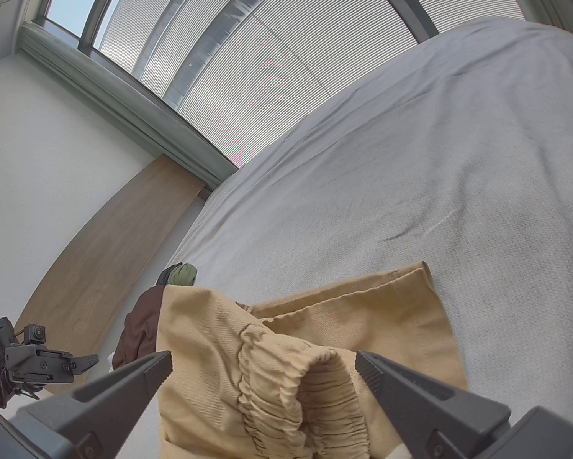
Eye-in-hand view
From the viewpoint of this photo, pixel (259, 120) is 113.5 centimetres away.
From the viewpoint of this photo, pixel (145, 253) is 87.4 centimetres away.
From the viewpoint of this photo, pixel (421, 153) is 21.6 centimetres away.
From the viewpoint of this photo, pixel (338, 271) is 19.2 centimetres away.
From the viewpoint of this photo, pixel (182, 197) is 119.3 centimetres away.
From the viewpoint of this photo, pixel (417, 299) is 11.0 centimetres away.
